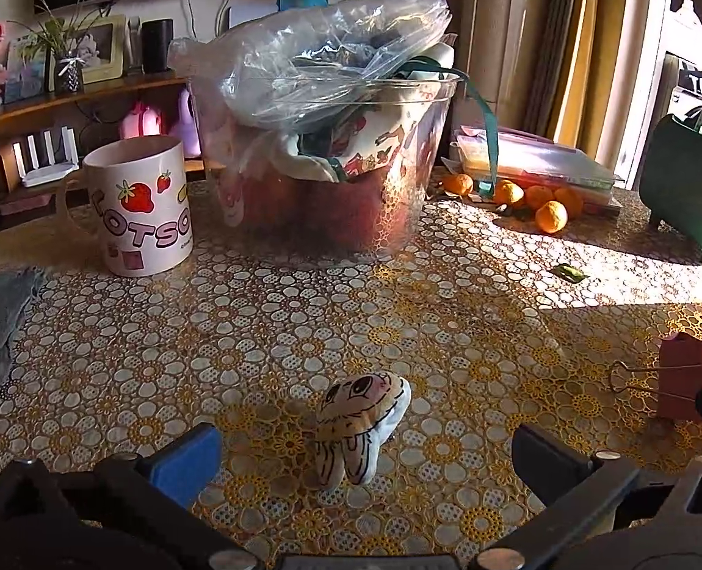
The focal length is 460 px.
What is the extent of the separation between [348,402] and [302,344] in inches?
3.39

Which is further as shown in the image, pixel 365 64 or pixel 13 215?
pixel 13 215

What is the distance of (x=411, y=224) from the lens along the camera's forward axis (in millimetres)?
382

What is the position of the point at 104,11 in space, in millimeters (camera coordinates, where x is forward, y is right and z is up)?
(1352, -958, 1077)

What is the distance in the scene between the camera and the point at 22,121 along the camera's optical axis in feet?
4.314

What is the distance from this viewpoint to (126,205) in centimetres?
29.5

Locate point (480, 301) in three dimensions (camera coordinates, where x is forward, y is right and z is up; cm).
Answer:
(32.1, 9.3, -1.1)

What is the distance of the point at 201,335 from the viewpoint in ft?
0.908

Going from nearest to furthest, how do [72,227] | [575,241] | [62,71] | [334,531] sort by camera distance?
[334,531] → [72,227] → [575,241] → [62,71]

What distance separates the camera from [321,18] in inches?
11.83

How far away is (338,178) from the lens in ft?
1.057

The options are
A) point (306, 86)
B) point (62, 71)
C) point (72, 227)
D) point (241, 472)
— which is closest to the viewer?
point (241, 472)

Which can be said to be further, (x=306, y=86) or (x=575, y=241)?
(x=575, y=241)

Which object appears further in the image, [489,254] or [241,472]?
[489,254]

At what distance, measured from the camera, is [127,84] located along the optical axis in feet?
4.390

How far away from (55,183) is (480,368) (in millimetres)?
1688

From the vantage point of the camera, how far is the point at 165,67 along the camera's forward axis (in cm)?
147.2

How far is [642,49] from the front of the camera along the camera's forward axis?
3.982 feet

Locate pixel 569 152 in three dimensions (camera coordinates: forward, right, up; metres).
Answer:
(0.519, 0.276, 0.173)

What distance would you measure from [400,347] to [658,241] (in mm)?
384

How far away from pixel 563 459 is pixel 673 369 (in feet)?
0.584

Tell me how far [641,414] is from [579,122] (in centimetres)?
156.7

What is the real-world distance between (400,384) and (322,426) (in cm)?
4.0
